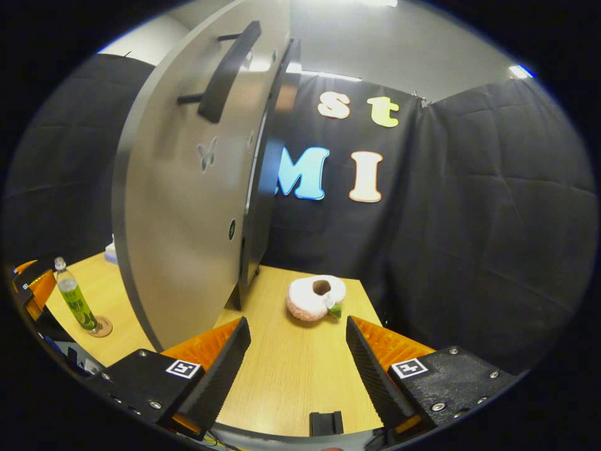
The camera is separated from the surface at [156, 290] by 12.7 cm.
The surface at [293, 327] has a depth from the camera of 46.9 cm.
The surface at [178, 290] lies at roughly 16.6 cm from the camera.
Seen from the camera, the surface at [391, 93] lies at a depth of 92.8 cm.
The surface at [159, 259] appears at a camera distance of 13.2 cm.
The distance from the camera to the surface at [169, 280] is 15.0 cm.
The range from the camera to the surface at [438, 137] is 74.3 cm.
